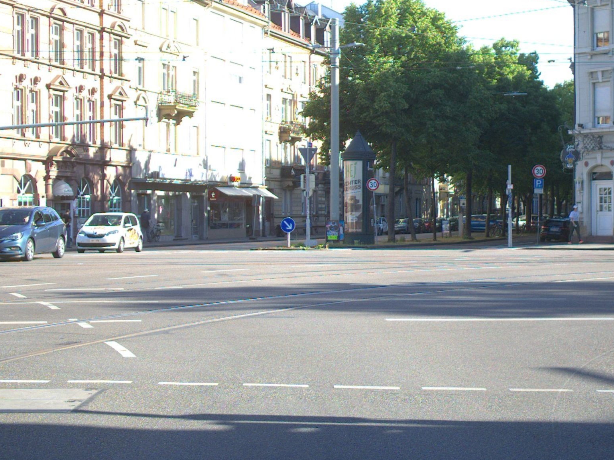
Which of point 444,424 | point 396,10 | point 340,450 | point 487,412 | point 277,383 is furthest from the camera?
point 396,10

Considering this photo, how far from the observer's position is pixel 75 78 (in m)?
69.2

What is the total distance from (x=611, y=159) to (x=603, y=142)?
3.06 ft

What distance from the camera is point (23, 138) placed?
211 ft

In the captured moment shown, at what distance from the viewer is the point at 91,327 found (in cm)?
1572

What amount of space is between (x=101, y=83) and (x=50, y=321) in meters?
56.9

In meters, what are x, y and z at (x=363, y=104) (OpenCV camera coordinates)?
(2.85, -6.26, 68.66)

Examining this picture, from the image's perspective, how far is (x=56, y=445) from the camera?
8232 mm

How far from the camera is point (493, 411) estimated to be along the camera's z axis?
388 inches

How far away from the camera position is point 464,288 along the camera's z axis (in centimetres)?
2273

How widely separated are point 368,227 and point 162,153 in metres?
18.5

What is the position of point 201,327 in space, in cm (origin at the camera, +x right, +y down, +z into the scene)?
(-123, 113, 1589)

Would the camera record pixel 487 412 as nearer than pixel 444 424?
No

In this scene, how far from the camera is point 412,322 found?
16.6 m

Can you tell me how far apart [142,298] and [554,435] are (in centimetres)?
1201

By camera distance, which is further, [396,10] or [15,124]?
[396,10]

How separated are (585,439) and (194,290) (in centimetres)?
1386

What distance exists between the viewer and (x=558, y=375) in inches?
470

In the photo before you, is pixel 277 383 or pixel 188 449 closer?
pixel 188 449

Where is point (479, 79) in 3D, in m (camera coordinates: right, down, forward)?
(8.78, -7.58, 69.22)

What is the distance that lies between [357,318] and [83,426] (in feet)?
28.2

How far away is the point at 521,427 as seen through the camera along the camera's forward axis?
30.3ft

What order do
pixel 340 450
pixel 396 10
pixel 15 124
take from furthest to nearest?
pixel 396 10 → pixel 15 124 → pixel 340 450
